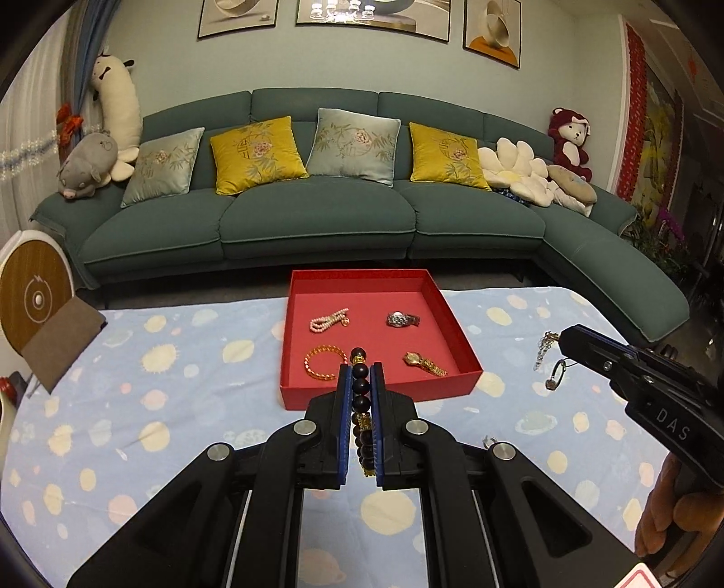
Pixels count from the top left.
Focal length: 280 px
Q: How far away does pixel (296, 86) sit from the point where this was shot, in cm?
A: It's roughly 120.0 centimeters from the lens.
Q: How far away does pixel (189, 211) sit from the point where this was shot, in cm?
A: It's roughly 87.1 centimeters from the lens.
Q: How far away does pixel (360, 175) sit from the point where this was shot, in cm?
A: It's roughly 120.2 centimeters from the lens.
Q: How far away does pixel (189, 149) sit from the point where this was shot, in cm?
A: It's roughly 100.6 centimeters from the lens.
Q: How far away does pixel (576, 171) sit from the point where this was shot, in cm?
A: It's roughly 147.2 centimeters from the lens.
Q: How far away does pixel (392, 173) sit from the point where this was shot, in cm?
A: It's roughly 123.5 centimeters from the lens.
